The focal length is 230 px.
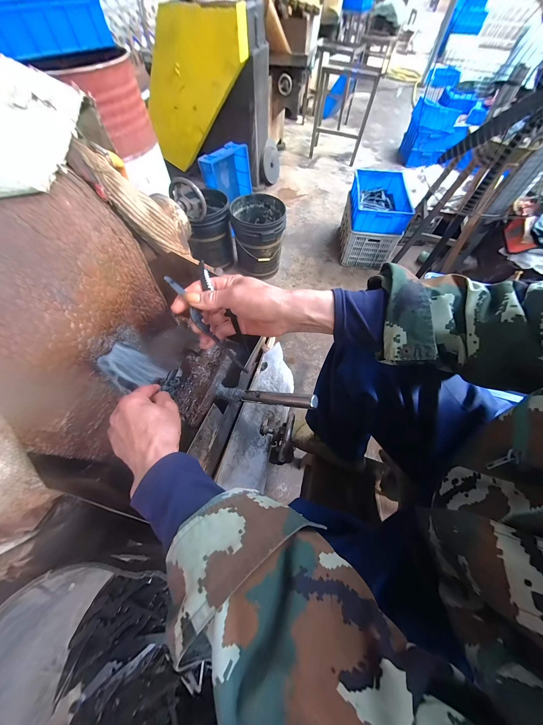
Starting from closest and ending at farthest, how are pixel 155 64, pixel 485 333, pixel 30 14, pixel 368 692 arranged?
1. pixel 368 692
2. pixel 485 333
3. pixel 30 14
4. pixel 155 64

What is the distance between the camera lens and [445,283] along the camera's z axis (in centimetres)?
27.9

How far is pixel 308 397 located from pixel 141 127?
1.861 metres

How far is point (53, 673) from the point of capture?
1.149 ft

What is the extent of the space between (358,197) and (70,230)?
179.4 cm

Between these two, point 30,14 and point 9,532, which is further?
point 30,14

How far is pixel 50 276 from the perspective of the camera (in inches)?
12.87

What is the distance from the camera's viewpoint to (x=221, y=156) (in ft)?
5.614

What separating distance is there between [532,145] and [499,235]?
0.367 metres

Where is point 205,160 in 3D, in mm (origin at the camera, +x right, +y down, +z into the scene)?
(-490, -1490, 1687)

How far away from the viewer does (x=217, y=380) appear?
0.395 metres

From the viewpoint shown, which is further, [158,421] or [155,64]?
[155,64]

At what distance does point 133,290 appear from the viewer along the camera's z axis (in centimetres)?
50.8

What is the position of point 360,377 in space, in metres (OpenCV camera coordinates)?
(0.138, 0.024, 0.357)

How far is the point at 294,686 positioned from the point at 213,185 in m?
2.248

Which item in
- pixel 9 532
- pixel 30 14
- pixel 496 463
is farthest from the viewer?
pixel 30 14

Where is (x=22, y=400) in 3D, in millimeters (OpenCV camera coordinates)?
(-327, 50, 300)

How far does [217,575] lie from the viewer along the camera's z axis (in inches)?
6.73

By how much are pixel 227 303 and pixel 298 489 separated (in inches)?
42.02

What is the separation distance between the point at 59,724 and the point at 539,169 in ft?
8.784

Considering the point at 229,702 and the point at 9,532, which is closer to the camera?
the point at 229,702

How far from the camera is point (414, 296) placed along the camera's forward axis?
270 millimetres

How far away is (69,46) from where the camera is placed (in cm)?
114.7
